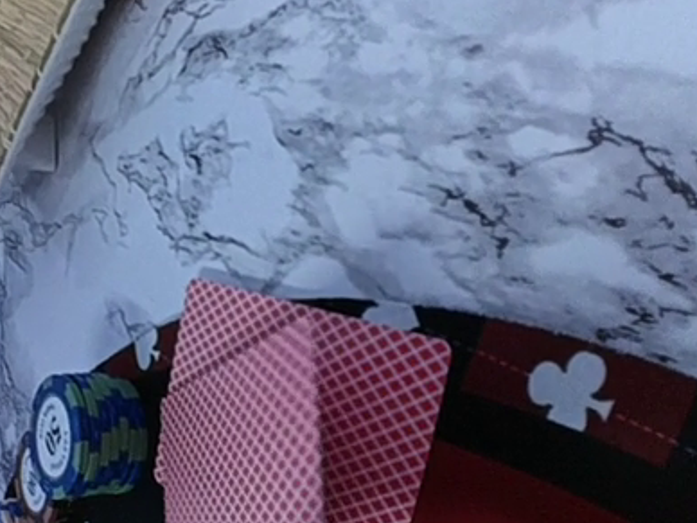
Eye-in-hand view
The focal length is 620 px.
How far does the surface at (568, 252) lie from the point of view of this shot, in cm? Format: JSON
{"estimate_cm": 11.0}
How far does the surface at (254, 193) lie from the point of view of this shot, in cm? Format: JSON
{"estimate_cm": 16.8}
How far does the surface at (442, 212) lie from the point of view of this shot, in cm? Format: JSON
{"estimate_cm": 12.9}
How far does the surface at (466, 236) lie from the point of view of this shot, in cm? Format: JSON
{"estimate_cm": 12.5}
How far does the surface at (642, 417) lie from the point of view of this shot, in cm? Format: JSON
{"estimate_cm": 9.4}
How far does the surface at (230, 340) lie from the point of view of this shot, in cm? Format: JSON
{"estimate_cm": 16.0}
